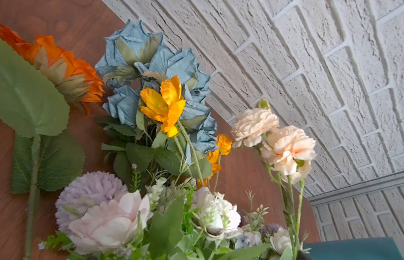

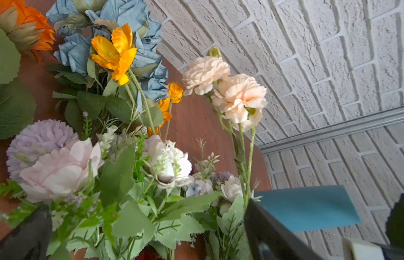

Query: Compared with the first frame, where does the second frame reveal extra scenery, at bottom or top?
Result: bottom
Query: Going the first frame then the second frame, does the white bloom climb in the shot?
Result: yes
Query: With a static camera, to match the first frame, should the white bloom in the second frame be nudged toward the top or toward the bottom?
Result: toward the bottom
